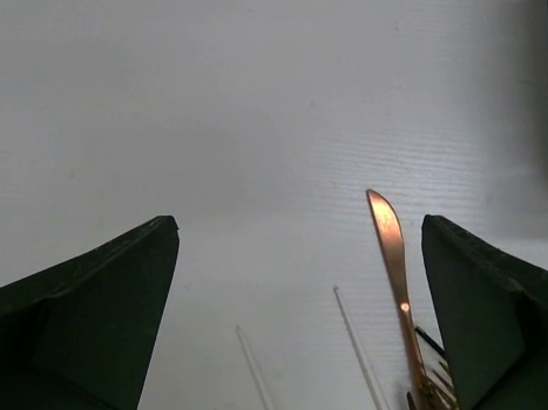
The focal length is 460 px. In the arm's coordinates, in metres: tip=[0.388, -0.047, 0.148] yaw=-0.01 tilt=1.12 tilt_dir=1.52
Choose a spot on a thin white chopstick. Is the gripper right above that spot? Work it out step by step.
Thin white chopstick: pixel (370, 374)
Going straight down, the gripper lands at: (287, 252)
Offset right in the picture ≈ 0.050 m
Offset up in the picture ≈ -0.072 m
Picture right, in the arm's axes = (cos(yaw), sin(yaw)) = (cos(-0.01), sin(-0.01)) = (1.000, -0.010)
Picture up, in the arm's axes = (-sin(yaw), cos(yaw)) = (0.010, 1.000)
Move = offset right * picture right + offset up * picture up = 0.050 * (1.000, -0.010) + (-0.072) * (0.010, 1.000) = (0.049, -0.072) m
Target = tip + move = (0.388, -0.047) + (0.049, -0.072) = (0.437, -0.119) m
Distance to move = sqrt(0.049^2 + (-0.072)^2) = 0.087 m
Lined up (within 0.02 m)? 0.087 >= 0.02, so no
